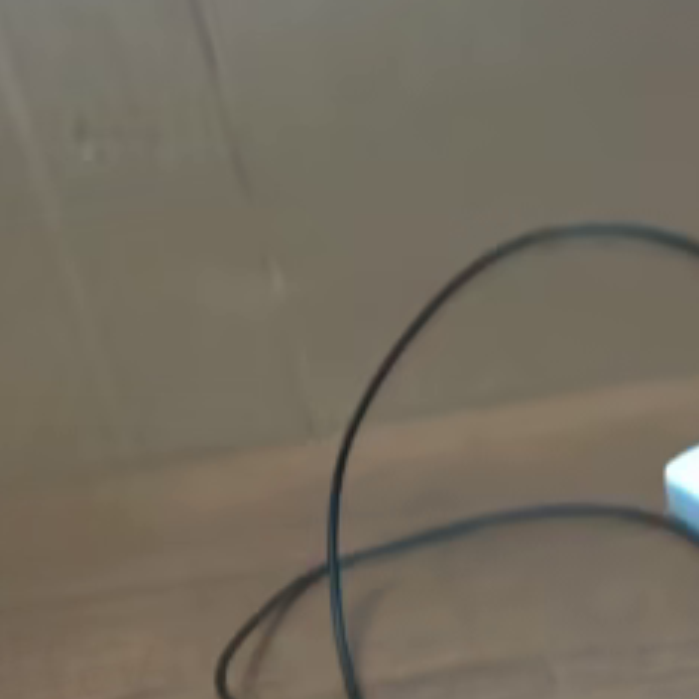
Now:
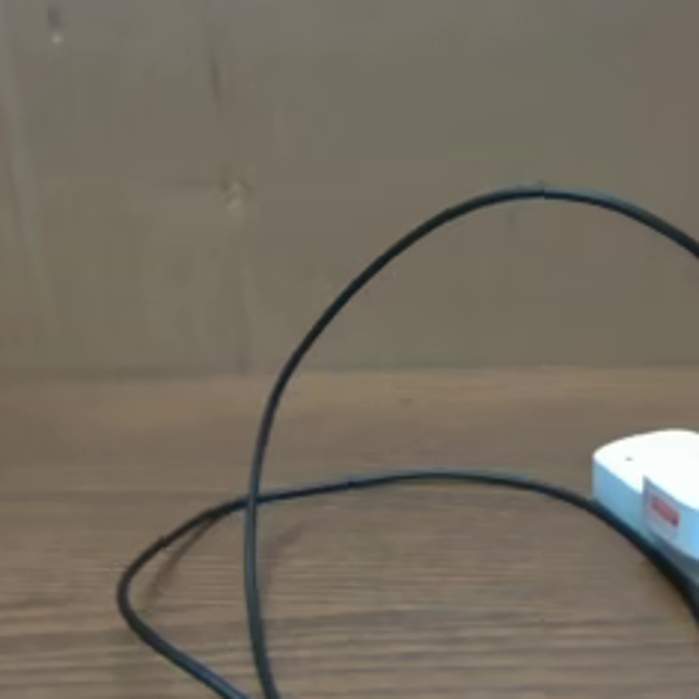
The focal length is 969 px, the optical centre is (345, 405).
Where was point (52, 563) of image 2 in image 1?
[151, 655]
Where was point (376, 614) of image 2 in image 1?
[469, 664]
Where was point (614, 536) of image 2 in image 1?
[696, 551]
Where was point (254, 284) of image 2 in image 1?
[306, 352]
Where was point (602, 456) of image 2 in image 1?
[672, 470]
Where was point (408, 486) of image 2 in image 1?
[484, 529]
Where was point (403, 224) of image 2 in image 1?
[440, 272]
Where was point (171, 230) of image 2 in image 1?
[219, 313]
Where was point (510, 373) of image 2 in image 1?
[569, 399]
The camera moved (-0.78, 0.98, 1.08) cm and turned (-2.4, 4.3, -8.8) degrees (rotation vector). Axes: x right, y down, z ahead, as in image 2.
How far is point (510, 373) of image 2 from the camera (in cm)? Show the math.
Same point in image 1: (569, 399)
Lens distortion: small
Corrected for the turn = (569, 399) rotated by (2.4, -4.3, 8.8) degrees = (495, 387)
Parallax in x = 495 - 510 = -15 px
Pixels from centre = 495 - 345 = 150 px
Depth = (focal length * move right - pixels from centre * move ahead) / parallax = (969 * (-0.78) - 150 * 1.08) / (-15) = (-755.82 - 162) / (-15) = -917.82 / (-15) = 61.2 cm
